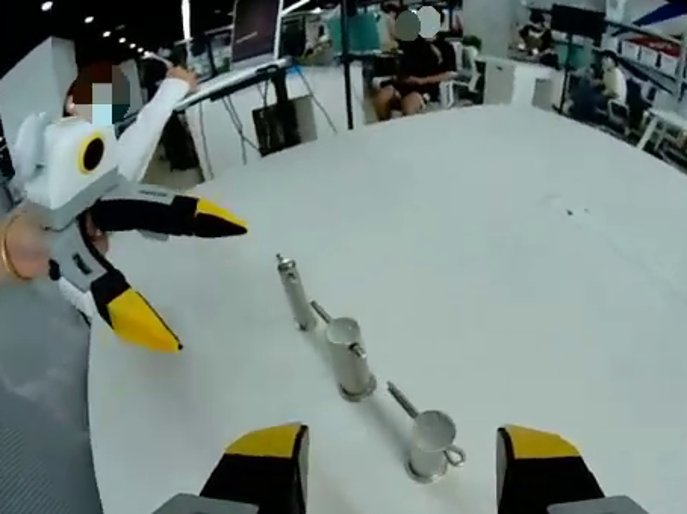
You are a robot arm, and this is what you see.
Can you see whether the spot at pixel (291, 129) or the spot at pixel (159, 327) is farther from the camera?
spot at pixel (291, 129)
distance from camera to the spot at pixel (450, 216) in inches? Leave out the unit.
14.1
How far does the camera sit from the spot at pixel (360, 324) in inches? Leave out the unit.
10.0
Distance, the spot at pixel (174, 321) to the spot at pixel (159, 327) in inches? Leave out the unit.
5.9
